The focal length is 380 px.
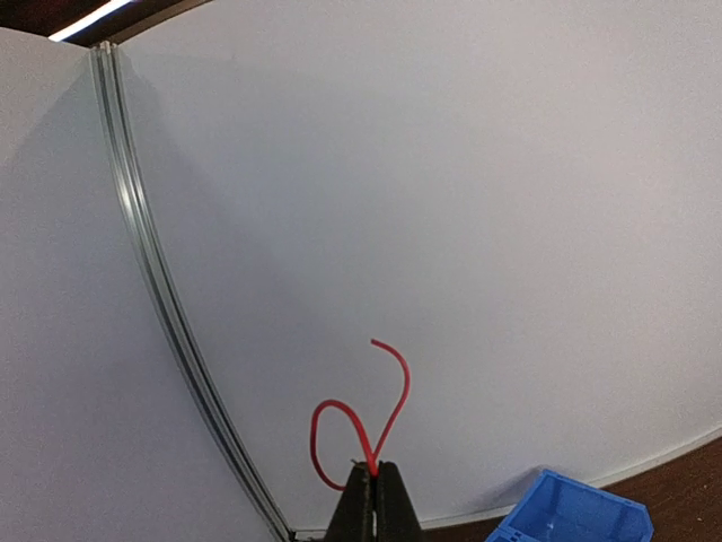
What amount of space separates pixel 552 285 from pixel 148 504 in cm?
61.4

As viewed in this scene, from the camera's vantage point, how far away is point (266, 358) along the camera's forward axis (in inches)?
21.55

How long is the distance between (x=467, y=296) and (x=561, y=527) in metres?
0.493

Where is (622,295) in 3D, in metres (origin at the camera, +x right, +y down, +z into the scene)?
(0.391, 0.020, 0.502)

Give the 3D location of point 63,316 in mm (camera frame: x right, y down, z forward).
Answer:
(-325, 36, 312)

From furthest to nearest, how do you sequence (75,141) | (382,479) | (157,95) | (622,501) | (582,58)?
(622,501) → (157,95) → (582,58) → (75,141) → (382,479)

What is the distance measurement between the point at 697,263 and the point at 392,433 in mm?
600

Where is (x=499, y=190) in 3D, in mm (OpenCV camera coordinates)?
(165, -118, 459)

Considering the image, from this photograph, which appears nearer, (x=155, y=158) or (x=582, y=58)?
(x=582, y=58)

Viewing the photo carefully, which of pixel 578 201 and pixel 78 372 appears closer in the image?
pixel 78 372

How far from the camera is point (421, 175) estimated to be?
0.456 m

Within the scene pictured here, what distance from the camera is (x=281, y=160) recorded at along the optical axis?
453 millimetres

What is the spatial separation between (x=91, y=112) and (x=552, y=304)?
2.296 feet

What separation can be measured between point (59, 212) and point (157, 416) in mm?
289

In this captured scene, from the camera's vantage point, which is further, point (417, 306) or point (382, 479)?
point (417, 306)

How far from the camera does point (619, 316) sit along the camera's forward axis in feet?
1.683

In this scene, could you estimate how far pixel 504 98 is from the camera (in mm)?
417

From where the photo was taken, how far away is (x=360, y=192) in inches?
18.32

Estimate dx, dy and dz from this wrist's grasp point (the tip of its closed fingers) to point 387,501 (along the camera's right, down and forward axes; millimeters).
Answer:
(2, -7, -22)

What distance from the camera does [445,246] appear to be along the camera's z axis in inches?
19.13

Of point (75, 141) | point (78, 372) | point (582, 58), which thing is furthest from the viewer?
point (582, 58)

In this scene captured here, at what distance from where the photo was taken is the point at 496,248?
48.5cm

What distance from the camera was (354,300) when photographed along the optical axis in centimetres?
51.4

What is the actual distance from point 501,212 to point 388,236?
0.151m

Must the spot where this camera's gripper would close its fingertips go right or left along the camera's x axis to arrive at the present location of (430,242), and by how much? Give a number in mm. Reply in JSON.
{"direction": "right", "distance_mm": 76}

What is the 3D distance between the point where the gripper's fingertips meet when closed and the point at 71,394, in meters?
0.378

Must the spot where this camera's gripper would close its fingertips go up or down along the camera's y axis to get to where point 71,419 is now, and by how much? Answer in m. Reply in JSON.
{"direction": "down", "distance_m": 0.087}
